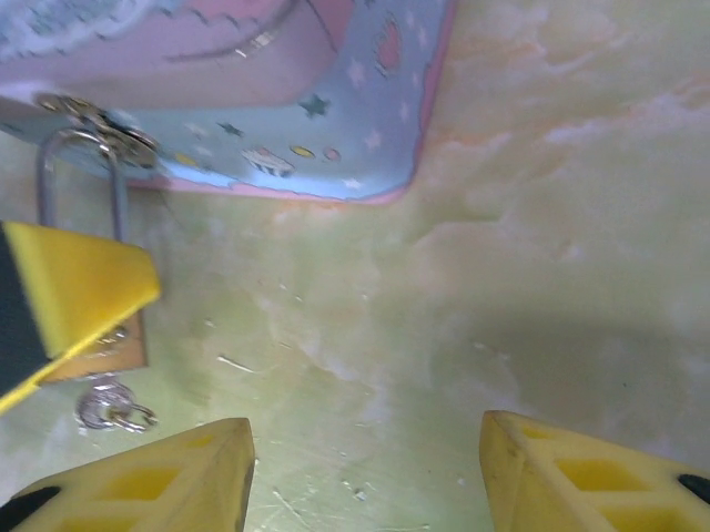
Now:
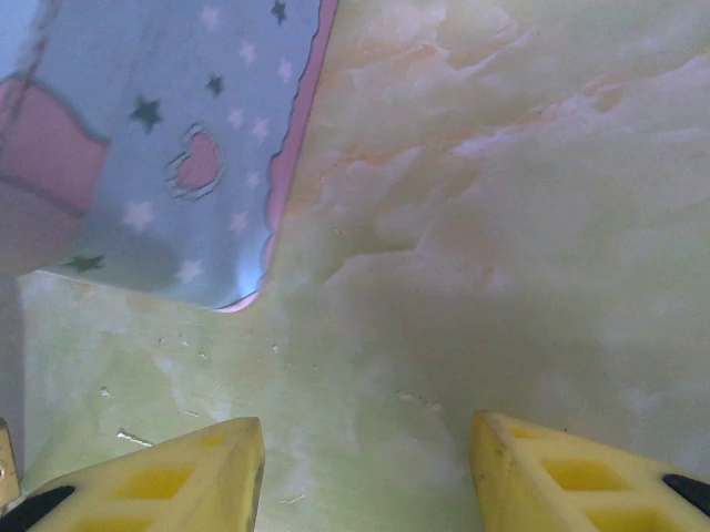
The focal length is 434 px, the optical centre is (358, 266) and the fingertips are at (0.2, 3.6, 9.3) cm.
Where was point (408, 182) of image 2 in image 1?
[498, 162]
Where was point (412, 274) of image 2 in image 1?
[494, 242]
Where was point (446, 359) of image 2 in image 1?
[519, 317]
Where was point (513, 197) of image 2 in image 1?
[595, 181]
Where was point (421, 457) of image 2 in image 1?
[487, 397]
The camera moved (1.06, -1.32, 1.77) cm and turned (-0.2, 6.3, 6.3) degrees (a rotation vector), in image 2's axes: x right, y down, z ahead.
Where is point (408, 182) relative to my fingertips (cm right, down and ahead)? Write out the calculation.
Match in image 1: (498, 162)
Lens distortion: small
Corrected for the turn = (498, 162) rotated by (0.2, -6.3, -6.3) degrees = (435, 151)
Disparity in y = 151 - 182 = -31 px
Pixels from centre = 151 - 266 = -115 px
Depth = (focal length * move down - pixels from centre * move ahead) / disparity = (434 * (-1.32) - (-115) * 1.77) / (-31) = (-572.88 - (-203.55)) / (-31) = -369.33 / (-31) = 11.9 cm
Right of the camera = (x - centre x) * depth / focal length = (408 - 358) * 11.9 / 434 = 1.4 cm
Down from the camera = (y - centre y) * depth / focal length = (182 - 266) * 11.9 / 434 = -2.3 cm
Offset = (right, down, depth) - fingertips = (1.4, -2.3, 11.9) - (0.2, 3.6, 9.3) = (1.2, -5.9, 2.6) cm
Would closing now pinch that exact spot? no
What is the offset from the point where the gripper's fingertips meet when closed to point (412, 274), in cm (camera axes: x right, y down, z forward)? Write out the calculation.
Match in image 1: (494, 242)
Lens distortion: small
Corrected for the turn = (494, 242) rotated by (0.2, -6.3, -6.3) degrees = (440, 229)
Disparity in y = 229 - 274 = -45 px
Pixels from centre = 229 - 266 = -37 px
Depth = (focal length * move down - pixels from centre * move ahead) / disparity = (434 * (-1.32) - (-37) * 1.77) / (-45) = (-572.88 - (-65.49)) / (-45) = -507.39 / (-45) = 11.3 cm
Right of the camera = (x - centre x) * depth / focal length = (412 - 358) * 11.3 / 434 = 1.4 cm
Down from the camera = (y - centre y) * depth / focal length = (274 - 266) * 11.3 / 434 = 0.2 cm
Offset = (right, down, depth) - fingertips = (1.4, 0.2, 11.3) - (0.2, 3.6, 9.3) = (1.2, -3.4, 2.0) cm
Would closing now pinch that exact spot? no
